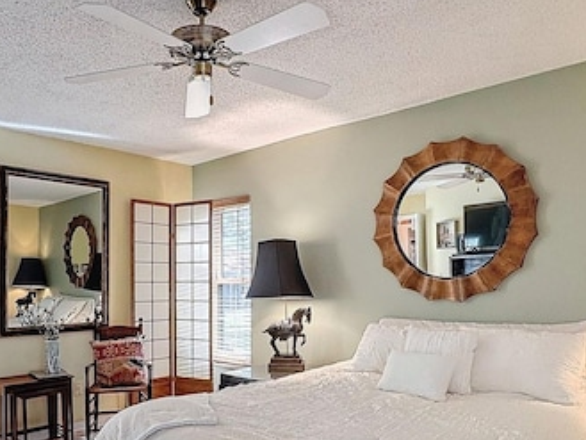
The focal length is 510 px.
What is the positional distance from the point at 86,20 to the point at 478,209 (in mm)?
2677

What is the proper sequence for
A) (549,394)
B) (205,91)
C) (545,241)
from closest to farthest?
(205,91) → (549,394) → (545,241)

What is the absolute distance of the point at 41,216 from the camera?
4.41 metres

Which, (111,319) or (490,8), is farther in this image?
(111,319)

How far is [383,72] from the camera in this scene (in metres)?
3.38

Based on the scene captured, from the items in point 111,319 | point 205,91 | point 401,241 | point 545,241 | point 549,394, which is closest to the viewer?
point 205,91

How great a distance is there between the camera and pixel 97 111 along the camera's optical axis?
386 cm

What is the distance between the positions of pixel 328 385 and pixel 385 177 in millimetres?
1822

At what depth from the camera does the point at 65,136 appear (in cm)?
447

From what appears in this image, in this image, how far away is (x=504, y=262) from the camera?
3.50m

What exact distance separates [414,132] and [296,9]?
229 cm

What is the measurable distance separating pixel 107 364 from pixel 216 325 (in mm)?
1245

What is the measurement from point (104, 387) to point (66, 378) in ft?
1.06

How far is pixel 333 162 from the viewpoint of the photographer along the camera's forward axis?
4.51 metres

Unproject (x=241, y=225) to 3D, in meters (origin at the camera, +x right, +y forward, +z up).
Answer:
(-0.54, 5.14, -0.07)

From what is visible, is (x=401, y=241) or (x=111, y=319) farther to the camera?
(x=111, y=319)

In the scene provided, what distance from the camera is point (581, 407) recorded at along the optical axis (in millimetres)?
2644

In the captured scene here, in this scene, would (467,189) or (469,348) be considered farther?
(467,189)

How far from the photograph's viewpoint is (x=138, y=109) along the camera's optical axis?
385 centimetres

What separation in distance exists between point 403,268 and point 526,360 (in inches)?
46.1

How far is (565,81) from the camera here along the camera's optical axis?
11.3ft

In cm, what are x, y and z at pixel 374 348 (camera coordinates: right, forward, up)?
(55, 353, -90)

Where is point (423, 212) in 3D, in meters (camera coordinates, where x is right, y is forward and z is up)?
(0.93, 3.93, 0.03)
